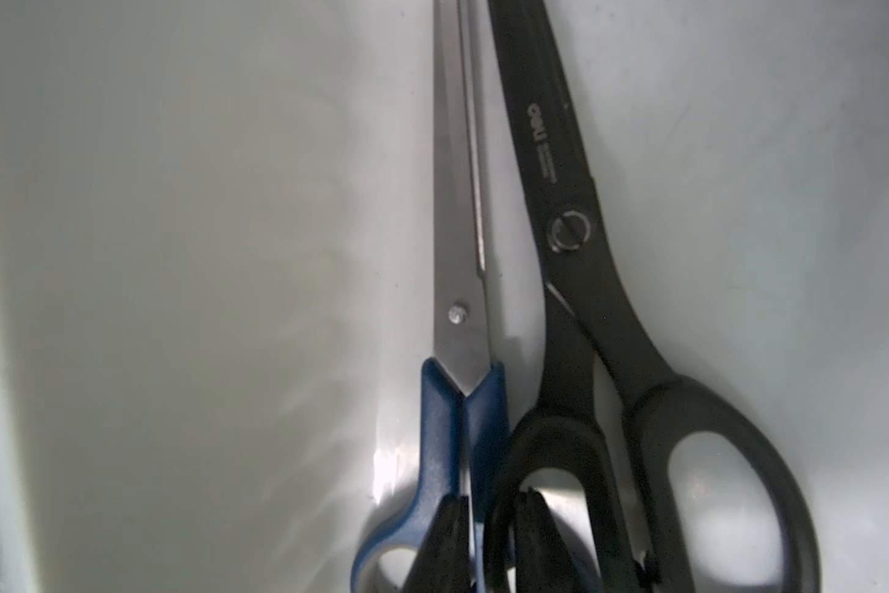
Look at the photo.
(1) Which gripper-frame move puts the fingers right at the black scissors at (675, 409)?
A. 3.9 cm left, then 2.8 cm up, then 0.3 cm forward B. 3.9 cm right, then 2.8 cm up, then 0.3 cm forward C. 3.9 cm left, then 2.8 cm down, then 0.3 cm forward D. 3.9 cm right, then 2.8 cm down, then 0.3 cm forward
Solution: B. 3.9 cm right, then 2.8 cm up, then 0.3 cm forward
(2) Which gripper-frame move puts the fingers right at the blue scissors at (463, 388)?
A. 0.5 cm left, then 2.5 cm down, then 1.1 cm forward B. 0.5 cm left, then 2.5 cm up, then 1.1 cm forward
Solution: B. 0.5 cm left, then 2.5 cm up, then 1.1 cm forward
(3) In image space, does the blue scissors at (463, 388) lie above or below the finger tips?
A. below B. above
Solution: B. above
